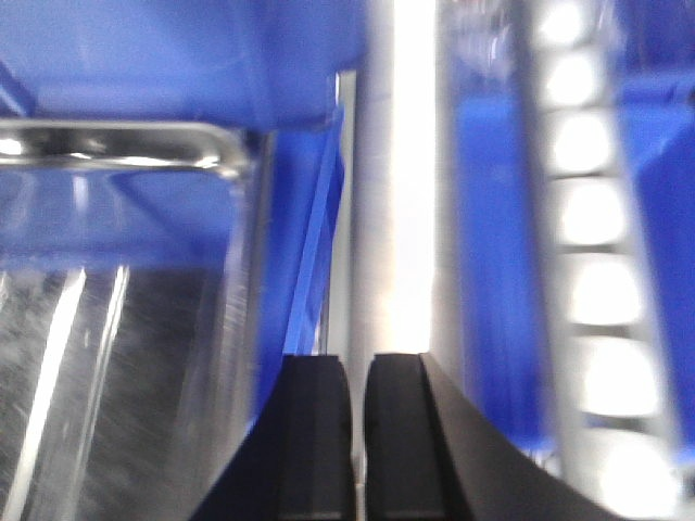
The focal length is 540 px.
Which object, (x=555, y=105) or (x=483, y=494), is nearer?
(x=483, y=494)

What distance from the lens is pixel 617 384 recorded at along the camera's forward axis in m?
0.20

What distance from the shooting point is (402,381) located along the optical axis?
0.10 meters

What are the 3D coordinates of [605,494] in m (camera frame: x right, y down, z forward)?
(0.090, 0.088, 0.188)

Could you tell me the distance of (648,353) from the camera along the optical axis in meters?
0.20

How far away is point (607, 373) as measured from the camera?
201 mm

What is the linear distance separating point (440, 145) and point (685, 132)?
0.56 m

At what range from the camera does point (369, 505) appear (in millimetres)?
77

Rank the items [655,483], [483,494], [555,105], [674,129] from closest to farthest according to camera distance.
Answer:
1. [483,494]
2. [655,483]
3. [555,105]
4. [674,129]

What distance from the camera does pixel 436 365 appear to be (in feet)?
0.36

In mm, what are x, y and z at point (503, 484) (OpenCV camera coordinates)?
(21, 32, 71)

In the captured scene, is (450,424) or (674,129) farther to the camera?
(674,129)

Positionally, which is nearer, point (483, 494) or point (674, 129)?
point (483, 494)

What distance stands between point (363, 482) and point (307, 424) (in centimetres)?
1.4

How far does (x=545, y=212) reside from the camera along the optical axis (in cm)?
24.0

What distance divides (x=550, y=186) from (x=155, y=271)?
0.19 metres

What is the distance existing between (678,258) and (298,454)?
2.408 ft

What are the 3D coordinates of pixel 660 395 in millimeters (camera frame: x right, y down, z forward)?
(115, 56, 199)

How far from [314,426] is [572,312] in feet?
0.52

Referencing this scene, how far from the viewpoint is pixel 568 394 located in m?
0.20

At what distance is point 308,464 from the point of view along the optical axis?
80 mm

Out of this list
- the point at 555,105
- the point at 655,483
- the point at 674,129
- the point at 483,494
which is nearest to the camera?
the point at 483,494

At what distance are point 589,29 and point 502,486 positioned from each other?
28.2 cm
